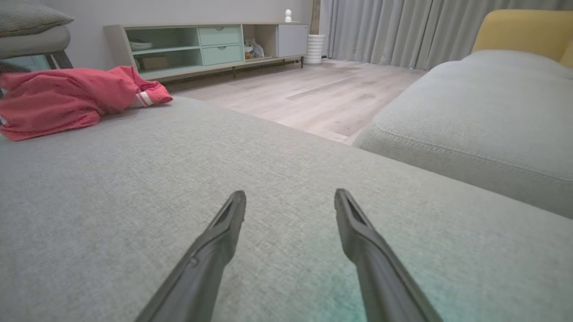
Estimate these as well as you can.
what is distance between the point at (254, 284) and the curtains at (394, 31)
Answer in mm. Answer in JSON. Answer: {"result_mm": 3714}
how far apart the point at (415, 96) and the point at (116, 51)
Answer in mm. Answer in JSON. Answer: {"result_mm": 2048}
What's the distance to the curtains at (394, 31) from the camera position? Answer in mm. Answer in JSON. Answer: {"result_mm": 2872}
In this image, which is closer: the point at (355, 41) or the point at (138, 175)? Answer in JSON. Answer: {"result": "point at (138, 175)"}
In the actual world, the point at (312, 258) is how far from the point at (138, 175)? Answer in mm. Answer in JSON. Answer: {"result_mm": 158}
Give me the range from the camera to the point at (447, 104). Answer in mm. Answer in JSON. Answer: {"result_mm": 425}
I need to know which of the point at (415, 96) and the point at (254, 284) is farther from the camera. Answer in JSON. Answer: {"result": "point at (415, 96)"}
